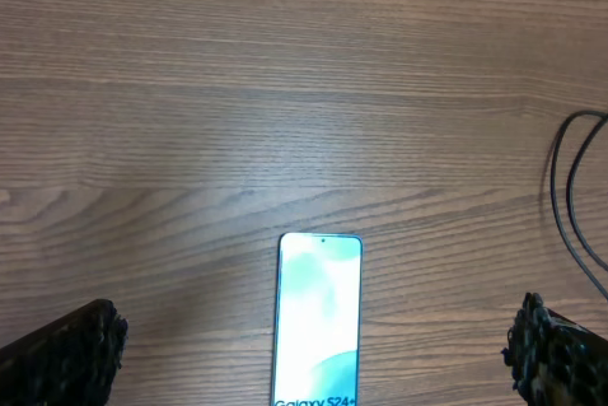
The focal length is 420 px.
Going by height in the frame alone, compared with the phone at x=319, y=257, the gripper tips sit lower.
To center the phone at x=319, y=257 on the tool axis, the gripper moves 0.002 metres to the left and 0.152 metres down.
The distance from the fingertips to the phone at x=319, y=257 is 0.273 metres.
